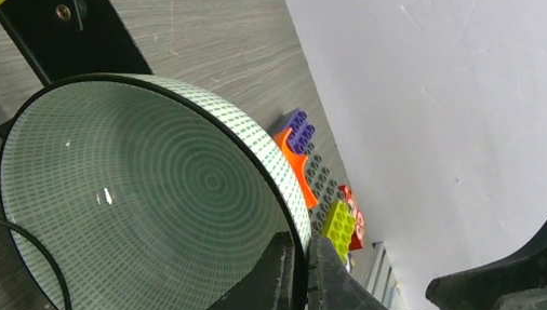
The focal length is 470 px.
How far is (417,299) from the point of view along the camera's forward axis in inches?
27.47

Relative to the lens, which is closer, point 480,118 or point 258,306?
point 258,306

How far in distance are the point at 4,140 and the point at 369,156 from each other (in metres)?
0.529

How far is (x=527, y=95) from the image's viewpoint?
55.4 centimetres

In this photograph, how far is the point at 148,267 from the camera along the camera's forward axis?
0.597 ft

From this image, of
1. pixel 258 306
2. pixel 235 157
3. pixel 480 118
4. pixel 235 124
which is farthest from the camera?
pixel 480 118

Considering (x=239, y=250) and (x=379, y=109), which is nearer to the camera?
(x=239, y=250)

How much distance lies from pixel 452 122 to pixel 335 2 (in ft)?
0.695

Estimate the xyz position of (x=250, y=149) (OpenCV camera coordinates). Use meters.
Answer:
(-0.006, -0.001, 0.124)

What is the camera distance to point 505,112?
1.862ft

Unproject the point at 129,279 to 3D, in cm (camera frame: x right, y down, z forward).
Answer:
(-5.6, 4.8, 18.2)

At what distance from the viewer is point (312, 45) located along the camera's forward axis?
24.04 inches

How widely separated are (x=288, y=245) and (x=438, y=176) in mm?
542

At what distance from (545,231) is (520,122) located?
30.9 cm

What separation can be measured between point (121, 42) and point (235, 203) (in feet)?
0.260

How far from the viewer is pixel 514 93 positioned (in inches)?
21.94

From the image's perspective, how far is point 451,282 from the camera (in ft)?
0.871

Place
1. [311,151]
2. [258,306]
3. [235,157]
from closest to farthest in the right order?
[258,306]
[235,157]
[311,151]

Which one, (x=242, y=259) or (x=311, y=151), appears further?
(x=311, y=151)

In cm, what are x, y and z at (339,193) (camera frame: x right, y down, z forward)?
(7.1, 4.2, 49.1)

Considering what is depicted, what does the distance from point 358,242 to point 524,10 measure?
0.330 m

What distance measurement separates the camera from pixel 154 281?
0.595 feet

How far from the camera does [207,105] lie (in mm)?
129
